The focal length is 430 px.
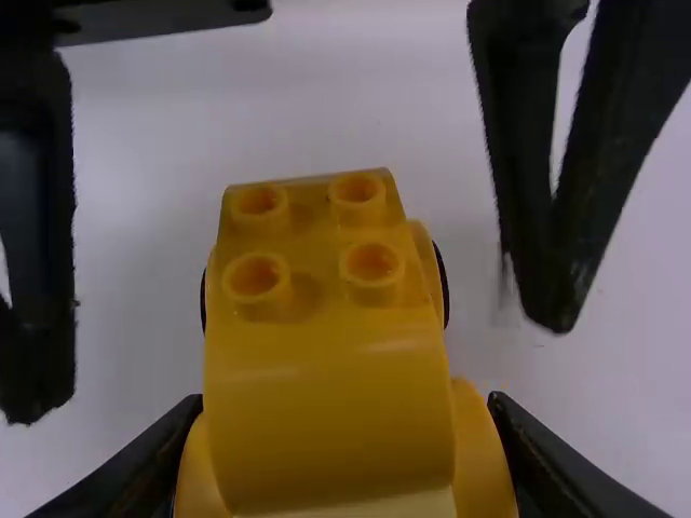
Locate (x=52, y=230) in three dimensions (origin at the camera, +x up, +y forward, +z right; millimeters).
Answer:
(7, 81, -57)

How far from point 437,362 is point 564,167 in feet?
0.135

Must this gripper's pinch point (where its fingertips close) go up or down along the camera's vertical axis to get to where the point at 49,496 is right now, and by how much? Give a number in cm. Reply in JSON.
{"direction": "down", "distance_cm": 2.0}

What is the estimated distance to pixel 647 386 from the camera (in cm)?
11.0

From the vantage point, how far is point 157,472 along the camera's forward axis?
0.067 m

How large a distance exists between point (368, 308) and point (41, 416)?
63mm

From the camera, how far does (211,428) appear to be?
0.057 meters

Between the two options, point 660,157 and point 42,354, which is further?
point 660,157

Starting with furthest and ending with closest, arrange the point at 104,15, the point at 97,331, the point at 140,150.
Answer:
1. the point at 140,150
2. the point at 97,331
3. the point at 104,15

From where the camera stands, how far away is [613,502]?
5.4 centimetres

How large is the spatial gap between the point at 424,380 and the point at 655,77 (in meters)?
0.055

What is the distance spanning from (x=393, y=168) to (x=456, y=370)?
95mm

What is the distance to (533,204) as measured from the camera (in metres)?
0.089

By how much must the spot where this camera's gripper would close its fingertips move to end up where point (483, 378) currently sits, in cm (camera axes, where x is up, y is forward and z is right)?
(0.4, 1.9, 3.6)

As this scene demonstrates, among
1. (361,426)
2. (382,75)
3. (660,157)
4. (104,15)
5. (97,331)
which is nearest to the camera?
(361,426)

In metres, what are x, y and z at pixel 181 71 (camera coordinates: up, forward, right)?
(0.117, 0.255, -0.100)

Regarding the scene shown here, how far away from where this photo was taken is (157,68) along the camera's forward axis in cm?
25.9

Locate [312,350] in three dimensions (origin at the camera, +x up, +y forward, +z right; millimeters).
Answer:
(-12, 59, -5)

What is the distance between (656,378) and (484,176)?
94 mm

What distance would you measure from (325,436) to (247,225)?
0.036 m

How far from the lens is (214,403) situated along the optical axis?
0.057 m

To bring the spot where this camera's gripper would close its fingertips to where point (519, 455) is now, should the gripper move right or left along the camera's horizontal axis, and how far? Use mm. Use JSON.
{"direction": "right", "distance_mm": 29}

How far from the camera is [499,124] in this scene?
0.093 m

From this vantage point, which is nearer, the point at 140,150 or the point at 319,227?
the point at 319,227

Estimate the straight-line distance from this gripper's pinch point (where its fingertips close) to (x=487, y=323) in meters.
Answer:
0.054

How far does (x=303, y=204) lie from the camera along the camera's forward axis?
0.077 m

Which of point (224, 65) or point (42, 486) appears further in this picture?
point (224, 65)
